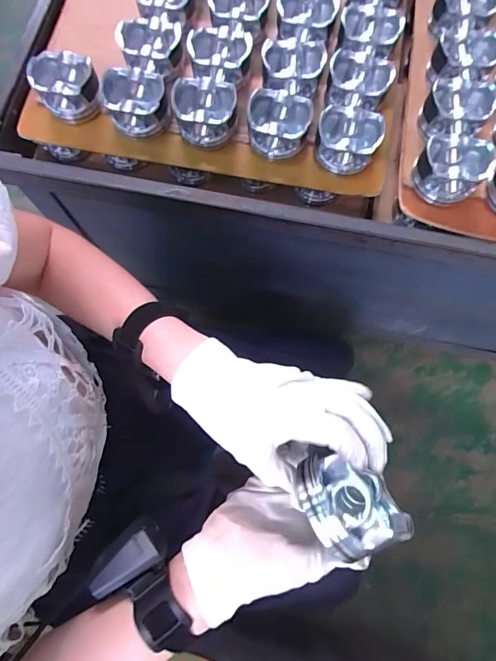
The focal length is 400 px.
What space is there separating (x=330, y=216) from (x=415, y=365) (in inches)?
31.42

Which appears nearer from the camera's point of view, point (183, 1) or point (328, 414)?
point (328, 414)

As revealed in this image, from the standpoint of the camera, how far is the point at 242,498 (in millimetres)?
351

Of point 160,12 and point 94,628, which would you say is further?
point 160,12

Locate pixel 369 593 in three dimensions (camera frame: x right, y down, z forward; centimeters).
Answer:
(31.8, 68.8, 104.0)

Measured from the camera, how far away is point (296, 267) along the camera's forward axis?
0.676 meters

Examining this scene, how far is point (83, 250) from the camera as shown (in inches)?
14.66

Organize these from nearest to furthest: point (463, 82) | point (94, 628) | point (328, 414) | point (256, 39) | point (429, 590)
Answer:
point (328, 414)
point (94, 628)
point (463, 82)
point (256, 39)
point (429, 590)

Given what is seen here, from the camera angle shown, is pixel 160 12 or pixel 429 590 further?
pixel 429 590

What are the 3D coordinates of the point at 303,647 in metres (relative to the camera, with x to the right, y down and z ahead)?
(0.092, 0.531, 0.666)

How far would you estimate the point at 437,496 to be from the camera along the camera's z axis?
1.079 metres

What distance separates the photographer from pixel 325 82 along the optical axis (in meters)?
0.555

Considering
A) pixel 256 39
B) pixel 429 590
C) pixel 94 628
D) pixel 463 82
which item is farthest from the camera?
pixel 429 590

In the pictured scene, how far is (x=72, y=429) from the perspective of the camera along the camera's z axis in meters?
0.326

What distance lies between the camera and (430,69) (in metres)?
0.569

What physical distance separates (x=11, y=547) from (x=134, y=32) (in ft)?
1.986

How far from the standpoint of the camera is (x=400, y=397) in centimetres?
114.8

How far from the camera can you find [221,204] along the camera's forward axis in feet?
1.661

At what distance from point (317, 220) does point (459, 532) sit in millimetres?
994

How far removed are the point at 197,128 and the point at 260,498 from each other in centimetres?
44.7

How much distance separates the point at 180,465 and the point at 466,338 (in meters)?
0.677

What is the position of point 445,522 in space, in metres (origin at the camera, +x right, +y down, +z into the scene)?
(0.530, 0.515, 1.069)

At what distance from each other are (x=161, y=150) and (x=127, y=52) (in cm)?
12.8
